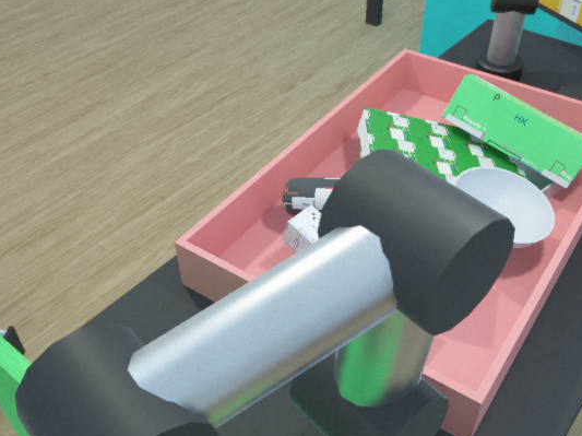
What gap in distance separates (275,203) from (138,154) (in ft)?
5.415

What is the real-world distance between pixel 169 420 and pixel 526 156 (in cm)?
71.2

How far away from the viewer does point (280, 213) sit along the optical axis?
0.949 m

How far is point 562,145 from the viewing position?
2.998ft

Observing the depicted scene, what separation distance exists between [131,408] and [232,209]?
48.9 centimetres

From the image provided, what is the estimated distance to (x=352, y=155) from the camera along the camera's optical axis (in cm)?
105.1

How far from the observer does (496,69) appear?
118.8 centimetres

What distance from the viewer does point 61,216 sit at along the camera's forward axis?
2.238m

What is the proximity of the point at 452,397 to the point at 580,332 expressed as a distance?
0.234m

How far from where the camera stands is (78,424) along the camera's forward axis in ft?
1.293

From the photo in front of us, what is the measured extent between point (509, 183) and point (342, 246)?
1.713 feet

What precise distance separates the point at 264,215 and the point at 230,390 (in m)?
0.542

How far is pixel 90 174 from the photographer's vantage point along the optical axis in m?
2.413

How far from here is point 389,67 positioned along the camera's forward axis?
1.117 meters

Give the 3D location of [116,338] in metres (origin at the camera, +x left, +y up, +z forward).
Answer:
(0.119, -0.082, 0.444)

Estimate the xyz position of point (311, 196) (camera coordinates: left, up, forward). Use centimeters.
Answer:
(-2.7, 2.8, 84.2)

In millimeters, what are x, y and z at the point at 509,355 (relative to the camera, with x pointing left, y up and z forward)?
(-229, -144, 681)

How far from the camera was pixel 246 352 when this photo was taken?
1.362 feet
